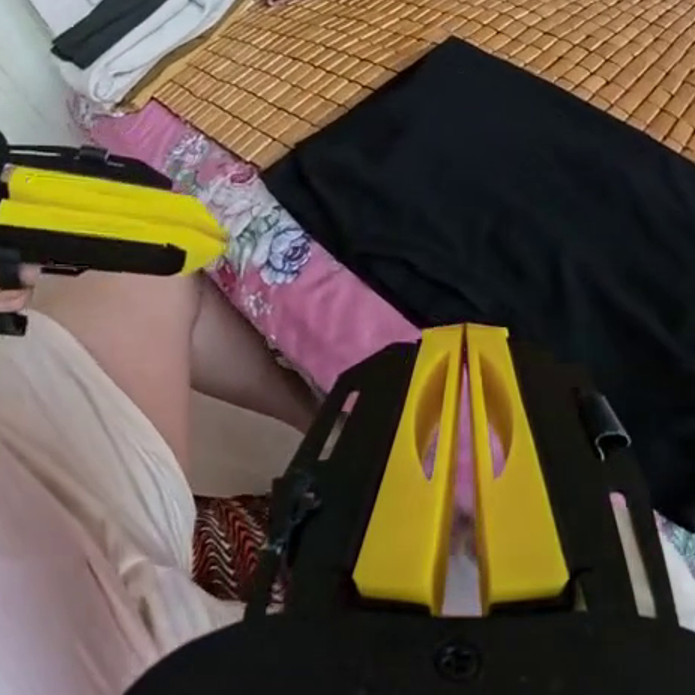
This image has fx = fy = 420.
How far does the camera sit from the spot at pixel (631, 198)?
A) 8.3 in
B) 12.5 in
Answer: B) 12.5 in
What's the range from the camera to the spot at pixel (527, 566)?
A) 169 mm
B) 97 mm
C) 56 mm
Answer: C) 56 mm
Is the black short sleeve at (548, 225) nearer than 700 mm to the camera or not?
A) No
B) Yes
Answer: B) Yes
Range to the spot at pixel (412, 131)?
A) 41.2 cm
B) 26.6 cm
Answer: A) 41.2 cm
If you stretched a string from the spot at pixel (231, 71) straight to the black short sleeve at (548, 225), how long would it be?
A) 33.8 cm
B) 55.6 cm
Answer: B) 55.6 cm
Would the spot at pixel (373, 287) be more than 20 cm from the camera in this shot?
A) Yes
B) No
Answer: A) Yes
